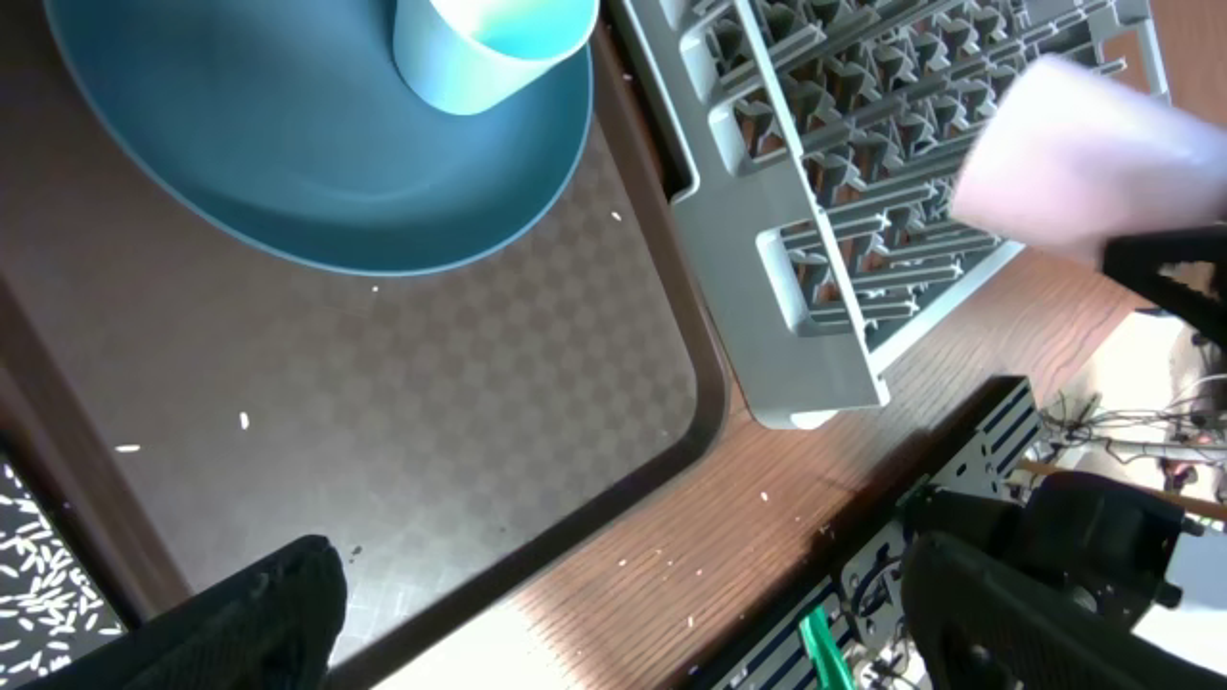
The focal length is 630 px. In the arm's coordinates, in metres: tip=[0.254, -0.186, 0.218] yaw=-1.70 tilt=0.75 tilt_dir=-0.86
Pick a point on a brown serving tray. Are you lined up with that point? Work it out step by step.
Brown serving tray: pixel (474, 403)
Where the gripper would land, going straight down: (357, 446)
Error right in the image ≈ 0.054 m
Error up in the image ≈ 0.020 m
Image right, in the arm's axes = (cos(yaw), sin(yaw)) = (cos(-1.70), sin(-1.70)) = (-0.129, -0.992)
Image up, in the arm's axes = (-sin(yaw), cos(yaw)) = (0.992, -0.129)
Move = error right × image right + error up × image up = 0.054 × (-0.129, -0.992) + 0.020 × (0.992, -0.129) = (0.013, -0.056) m
New position = tip + move = (0.254, -0.186) + (0.013, -0.056) = (0.267, -0.242) m
Length of the move = √(0.013² + (-0.056)²) = 0.057 m
Lined up (within 0.02 m)? 0.057 ≥ 0.02, so no
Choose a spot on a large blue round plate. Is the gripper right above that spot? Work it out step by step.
Large blue round plate: pixel (250, 94)
Where the gripper would land, going straight down: (357, 446)
Error right in the image ≈ -0.051 m
Error up in the image ≈ 0.152 m
Image right, in the arm's axes = (cos(yaw), sin(yaw)) = (cos(-1.70), sin(-1.70)) = (-0.129, -0.992)
Image up, in the arm's axes = (-sin(yaw), cos(yaw)) = (0.992, -0.129)
Move = error right × image right + error up × image up = -0.051 × (-0.129, -0.992) + 0.152 × (0.992, -0.129) = (0.157, 0.031) m
New position = tip + move = (0.254, -0.186) + (0.157, 0.031) = (0.411, -0.155) m
Length of the move = √(0.157² + 0.031²) = 0.160 m
Lined up (within 0.02 m)? 0.160 ≥ 0.02, so no
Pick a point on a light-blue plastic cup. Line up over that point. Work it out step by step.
Light-blue plastic cup: pixel (474, 46)
Where the gripper would land, going straight down: (357, 446)
Error right in the image ≈ 0.018 m
Error up in the image ≈ 0.154 m
Image right, in the arm's axes = (cos(yaw), sin(yaw)) = (cos(-1.70), sin(-1.70)) = (-0.129, -0.992)
Image up, in the arm's axes = (-sin(yaw), cos(yaw)) = (0.992, -0.129)
Move = error right × image right + error up × image up = 0.018 × (-0.129, -0.992) + 0.154 × (0.992, -0.129) = (0.150, -0.038) m
New position = tip + move = (0.254, -0.186) + (0.150, -0.038) = (0.404, -0.224) m
Length of the move = √(0.150² + (-0.038)²) = 0.155 m
Lined up before moving (within 0.02 m)? 0.155 ≥ 0.02, so no
